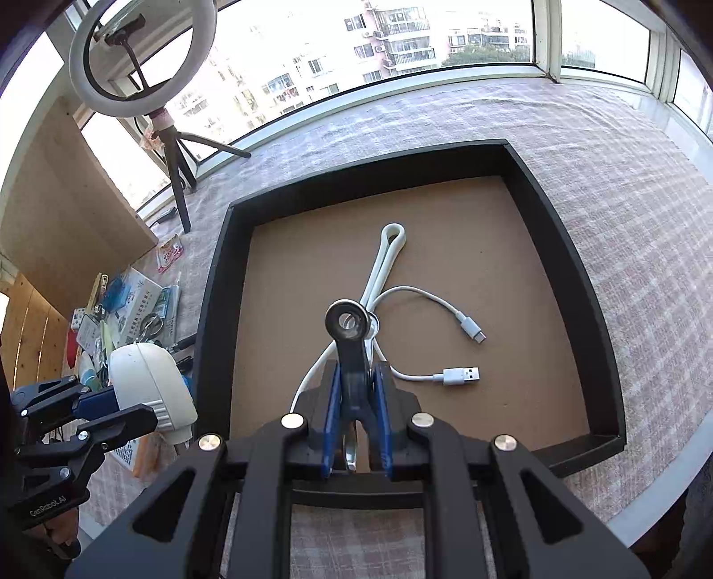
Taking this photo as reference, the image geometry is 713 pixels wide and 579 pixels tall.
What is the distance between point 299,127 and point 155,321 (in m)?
0.428

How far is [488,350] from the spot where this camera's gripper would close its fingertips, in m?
0.129

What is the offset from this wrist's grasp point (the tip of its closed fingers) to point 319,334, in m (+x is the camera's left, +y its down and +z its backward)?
(0.036, -0.002, -0.122)

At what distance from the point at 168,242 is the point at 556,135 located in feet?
2.210

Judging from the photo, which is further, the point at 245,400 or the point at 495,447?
the point at 245,400

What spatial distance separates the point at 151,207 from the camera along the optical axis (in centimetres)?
49.3

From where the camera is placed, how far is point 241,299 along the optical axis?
29.6 cm

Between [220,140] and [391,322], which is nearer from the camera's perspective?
[391,322]

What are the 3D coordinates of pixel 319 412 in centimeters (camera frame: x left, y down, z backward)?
(1.2, 3.7, -8.2)

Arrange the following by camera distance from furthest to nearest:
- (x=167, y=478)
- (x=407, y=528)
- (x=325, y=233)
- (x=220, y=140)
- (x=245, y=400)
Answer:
1. (x=220, y=140)
2. (x=325, y=233)
3. (x=245, y=400)
4. (x=407, y=528)
5. (x=167, y=478)

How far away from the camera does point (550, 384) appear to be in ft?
0.575

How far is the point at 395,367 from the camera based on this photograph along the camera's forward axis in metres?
0.219

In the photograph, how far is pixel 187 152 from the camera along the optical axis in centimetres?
43.9

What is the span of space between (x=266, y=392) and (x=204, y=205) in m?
0.372

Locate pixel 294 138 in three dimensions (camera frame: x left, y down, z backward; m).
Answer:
(0.116, -0.292, -0.437)

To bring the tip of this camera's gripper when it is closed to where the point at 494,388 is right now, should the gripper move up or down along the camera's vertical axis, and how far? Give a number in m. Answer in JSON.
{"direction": "down", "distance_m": 0.036}

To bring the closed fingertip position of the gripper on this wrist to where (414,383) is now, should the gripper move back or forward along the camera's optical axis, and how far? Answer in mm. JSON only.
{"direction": "forward", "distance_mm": 79}

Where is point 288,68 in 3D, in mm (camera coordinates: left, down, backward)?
(129, -427, -369)

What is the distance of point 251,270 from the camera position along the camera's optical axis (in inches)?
12.28

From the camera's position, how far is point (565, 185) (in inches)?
9.77

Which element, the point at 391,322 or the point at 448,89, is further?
the point at 448,89

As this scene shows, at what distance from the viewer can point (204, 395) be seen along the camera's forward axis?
216 mm

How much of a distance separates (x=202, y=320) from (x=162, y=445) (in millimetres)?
185

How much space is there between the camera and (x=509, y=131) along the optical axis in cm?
31.1

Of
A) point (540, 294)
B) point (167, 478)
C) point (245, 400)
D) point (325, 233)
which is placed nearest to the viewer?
point (167, 478)

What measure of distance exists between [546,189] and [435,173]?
14.1cm

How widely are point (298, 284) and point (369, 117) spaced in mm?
334
